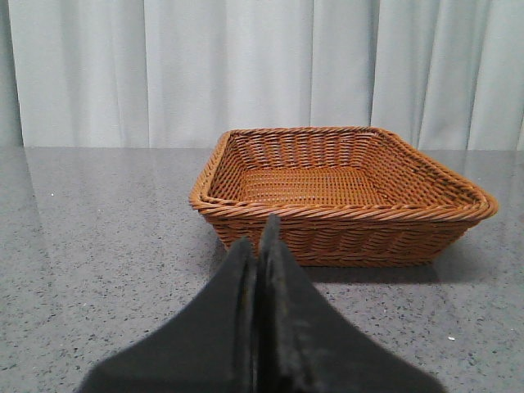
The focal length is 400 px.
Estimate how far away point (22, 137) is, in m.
0.81
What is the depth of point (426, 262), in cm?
34.2
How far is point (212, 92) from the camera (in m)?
0.77
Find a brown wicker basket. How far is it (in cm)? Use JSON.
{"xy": [345, 217], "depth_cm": 29.2}
